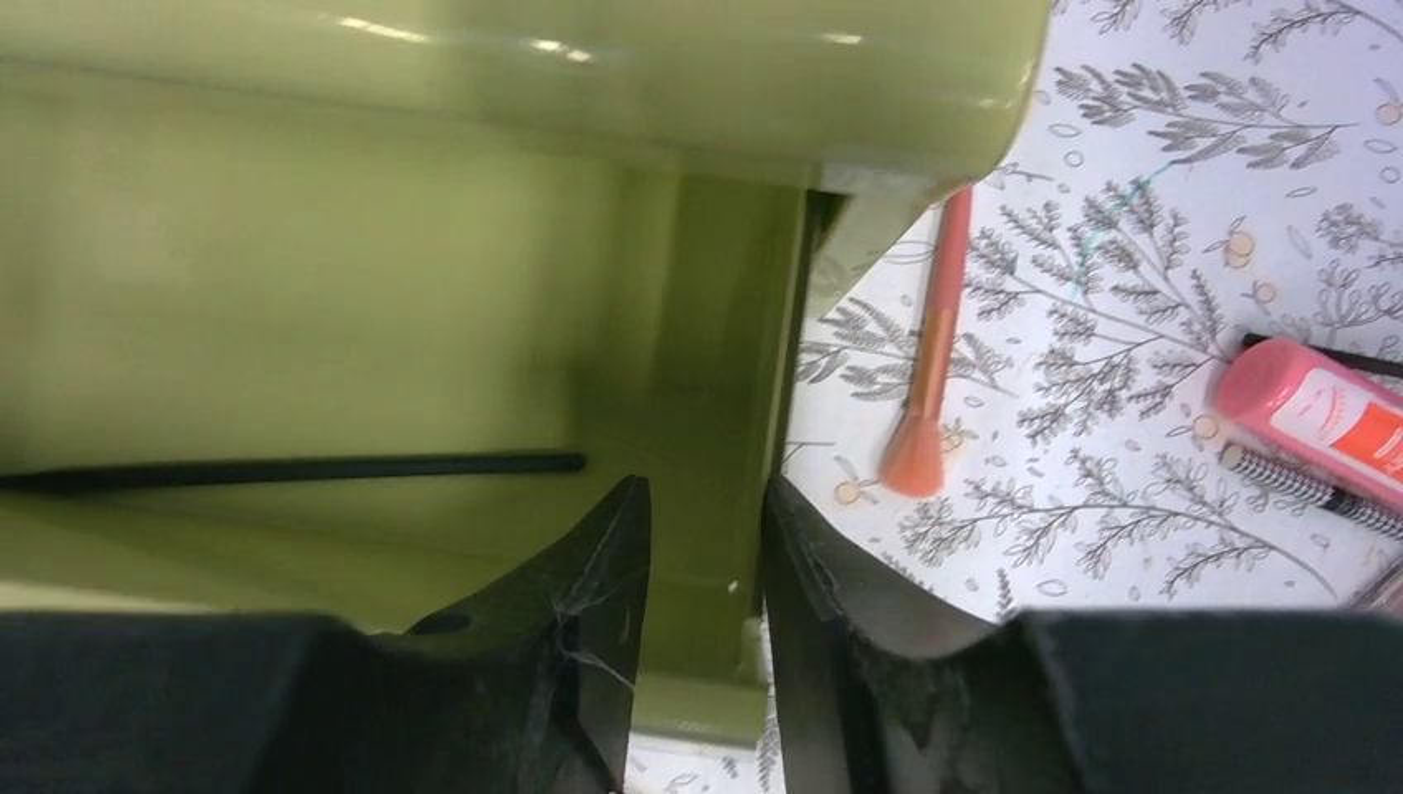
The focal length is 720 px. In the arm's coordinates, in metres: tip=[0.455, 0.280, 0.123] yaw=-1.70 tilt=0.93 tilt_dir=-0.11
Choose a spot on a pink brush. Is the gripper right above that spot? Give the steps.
Pink brush: pixel (914, 467)
Where the gripper would land: (710, 481)
Offset right in the picture ≈ 0.072 m
Offset up in the picture ≈ 0.001 m
Picture right, in the arm's axes = (cos(yaw), sin(yaw)) = (cos(-1.70), sin(-1.70)) = (-0.129, -0.992)
Picture up, in the arm's axes = (-sin(yaw), cos(yaw)) = (0.992, -0.129)
Move = offset right × picture right + offset up × picture up = 0.072 × (-0.129, -0.992) + 0.001 × (0.992, -0.129) = (-0.008, -0.072) m
New position = tip + move = (0.455, 0.280) + (-0.008, -0.072) = (0.447, 0.208) m
Distance to move = √((-0.008)² + (-0.072)²) = 0.072 m
Lined up (within 0.02 m)? 0.072 ≥ 0.02, so no
